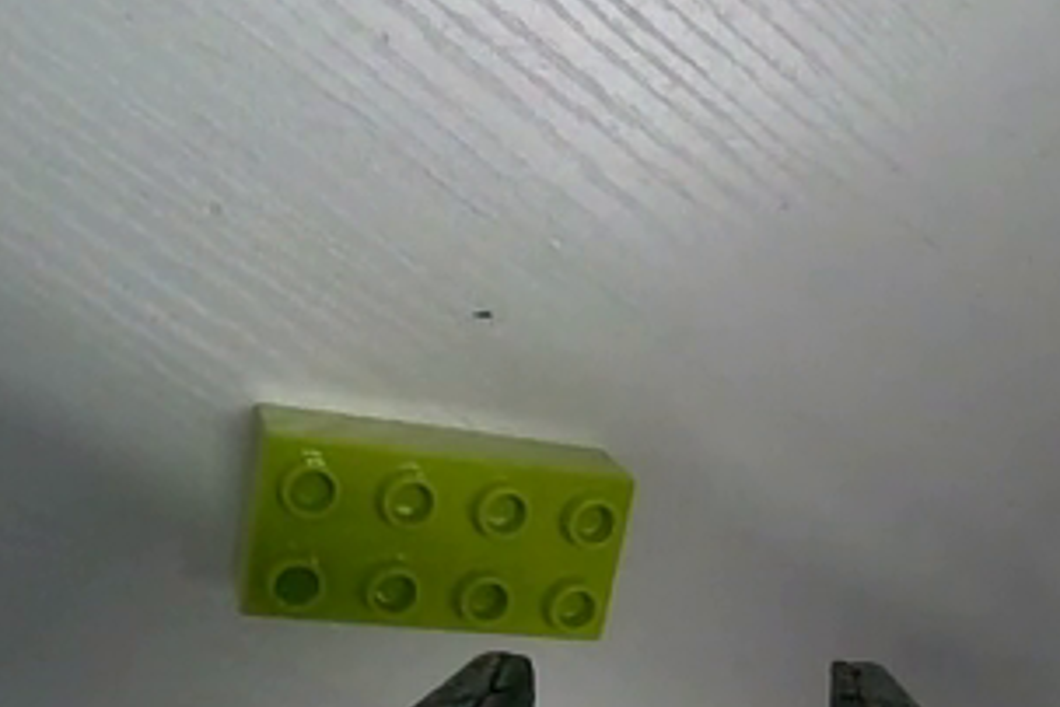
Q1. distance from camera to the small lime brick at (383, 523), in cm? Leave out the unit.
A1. 22.7

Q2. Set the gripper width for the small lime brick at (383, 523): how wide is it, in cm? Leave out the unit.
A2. 3.3

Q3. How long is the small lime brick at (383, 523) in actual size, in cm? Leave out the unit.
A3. 6.3

